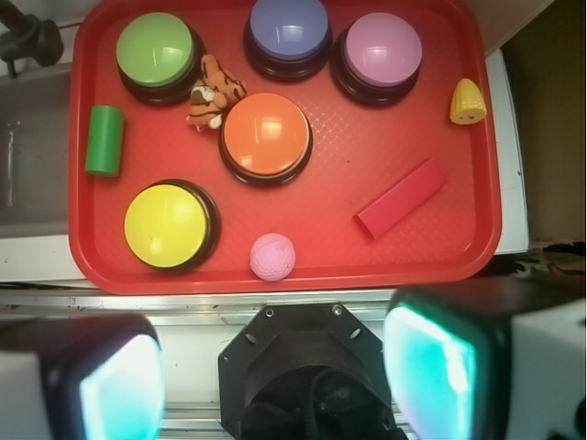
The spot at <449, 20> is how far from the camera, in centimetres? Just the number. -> 29.8
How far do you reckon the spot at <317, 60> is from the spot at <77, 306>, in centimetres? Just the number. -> 34.7
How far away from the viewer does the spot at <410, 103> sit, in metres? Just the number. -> 0.297
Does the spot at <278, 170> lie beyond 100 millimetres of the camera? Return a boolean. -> True
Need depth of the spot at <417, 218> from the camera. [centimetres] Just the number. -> 29.4
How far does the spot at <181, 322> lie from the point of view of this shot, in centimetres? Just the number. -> 29.6
